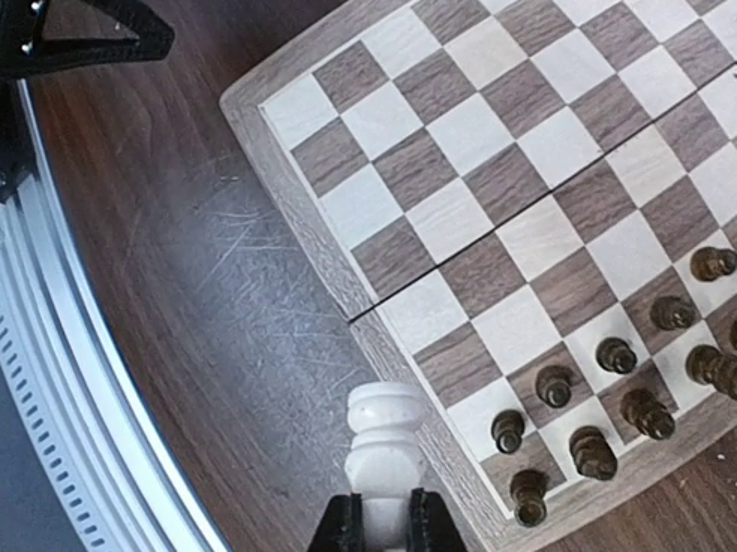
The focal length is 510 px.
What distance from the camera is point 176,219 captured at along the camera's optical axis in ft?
0.963

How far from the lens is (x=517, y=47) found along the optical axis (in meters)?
0.219

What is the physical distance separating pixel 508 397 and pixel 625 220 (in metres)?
0.094

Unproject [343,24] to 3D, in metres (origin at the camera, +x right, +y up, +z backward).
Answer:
(-0.013, 0.131, -0.243)

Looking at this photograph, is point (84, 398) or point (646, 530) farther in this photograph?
point (84, 398)

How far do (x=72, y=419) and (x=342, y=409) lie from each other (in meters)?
0.205

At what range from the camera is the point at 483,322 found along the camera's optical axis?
0.725ft

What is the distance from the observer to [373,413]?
0.343ft

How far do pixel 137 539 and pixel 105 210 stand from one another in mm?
228

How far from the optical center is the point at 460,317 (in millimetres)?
224

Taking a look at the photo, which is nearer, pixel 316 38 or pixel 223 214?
pixel 316 38

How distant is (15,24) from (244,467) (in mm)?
255

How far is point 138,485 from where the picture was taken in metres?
0.296

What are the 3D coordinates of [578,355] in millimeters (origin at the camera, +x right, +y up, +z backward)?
(92, -36, -209)

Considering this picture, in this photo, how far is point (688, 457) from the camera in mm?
194

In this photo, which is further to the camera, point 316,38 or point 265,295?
point 265,295

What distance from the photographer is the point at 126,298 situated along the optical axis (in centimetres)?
30.2
